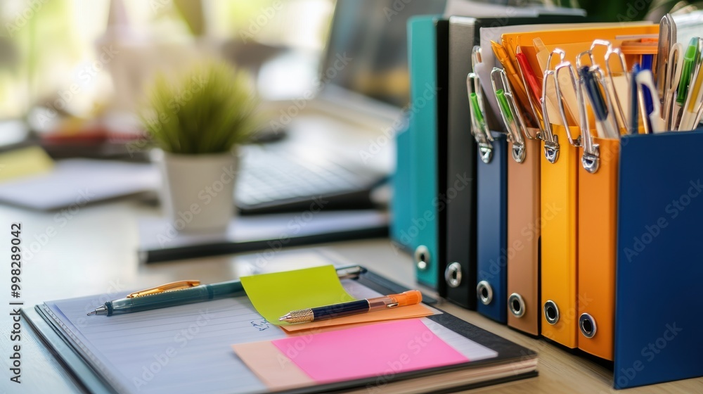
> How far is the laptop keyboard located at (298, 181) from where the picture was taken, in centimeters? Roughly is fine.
approximately 150 centimeters
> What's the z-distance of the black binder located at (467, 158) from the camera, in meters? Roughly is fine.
approximately 1.03 meters
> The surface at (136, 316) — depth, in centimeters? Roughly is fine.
approximately 97 centimeters
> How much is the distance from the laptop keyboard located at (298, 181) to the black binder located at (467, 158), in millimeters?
approximately 497 millimeters
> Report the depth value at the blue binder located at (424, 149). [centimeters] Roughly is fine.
approximately 112 centimeters
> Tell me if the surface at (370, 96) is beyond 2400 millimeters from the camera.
no
